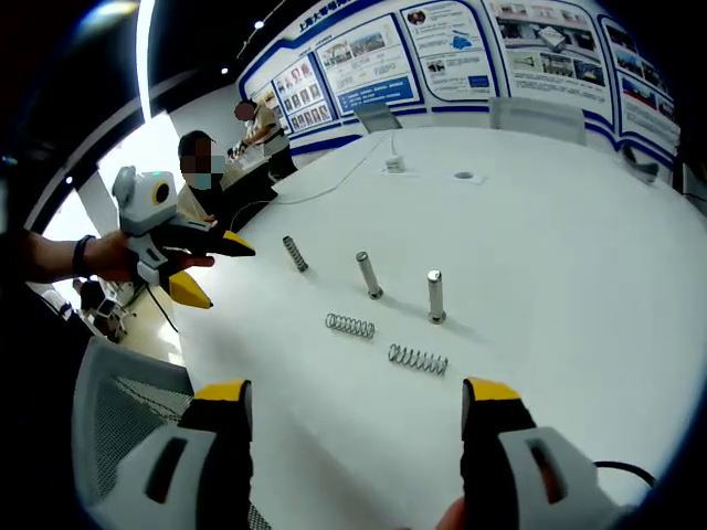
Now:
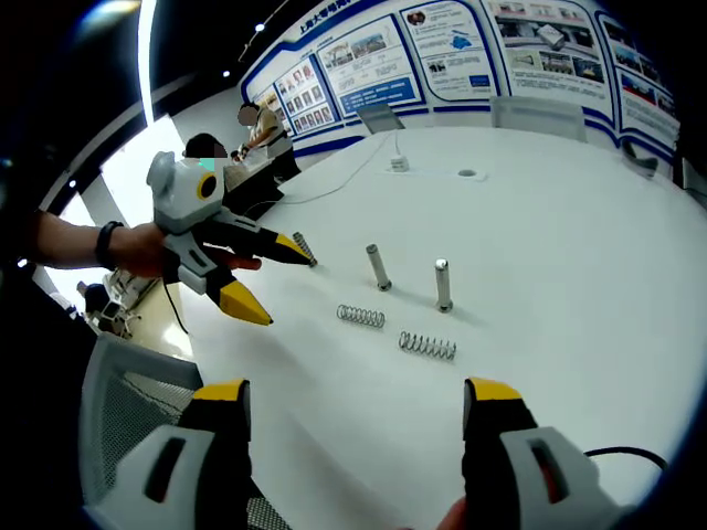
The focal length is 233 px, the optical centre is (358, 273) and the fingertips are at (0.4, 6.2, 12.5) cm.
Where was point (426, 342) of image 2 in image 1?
[417, 356]
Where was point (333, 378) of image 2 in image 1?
[323, 387]
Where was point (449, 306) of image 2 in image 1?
[441, 317]
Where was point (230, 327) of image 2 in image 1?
[220, 330]
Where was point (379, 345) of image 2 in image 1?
[368, 356]
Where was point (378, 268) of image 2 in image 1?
[368, 276]
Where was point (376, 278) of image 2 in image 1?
[366, 286]
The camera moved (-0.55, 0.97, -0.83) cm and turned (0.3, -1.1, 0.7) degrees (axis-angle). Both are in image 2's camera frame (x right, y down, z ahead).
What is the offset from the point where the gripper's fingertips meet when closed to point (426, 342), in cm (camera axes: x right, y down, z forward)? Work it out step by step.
Match in image 1: (417, 356)
Lens distortion: too large to triangulate
Depth by eye ≈ 19.1 cm
Right of the camera ≈ 6.0 cm
Down from the camera ≈ 6.0 cm
Offset = (right, down, depth) − fingertips = (6.0, 6.0, 19.1) − (0.4, 6.2, 12.5) = (5.6, -0.2, 6.6) cm
Would the fingertips close on that exact spot? no
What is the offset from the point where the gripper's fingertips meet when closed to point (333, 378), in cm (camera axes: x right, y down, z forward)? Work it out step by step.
Match in image 1: (323, 387)
Lens distortion: too large to triangulate
Depth by eye ≈ 20.1 cm
Right of the camera ≈ -2.3 cm
Down from the camera ≈ 9.7 cm
Offset = (right, down, depth) − fingertips = (-2.3, 9.7, 20.1) − (0.4, 6.2, 12.5) = (-2.7, 3.5, 7.6) cm
Would the fingertips close on that exact spot? no
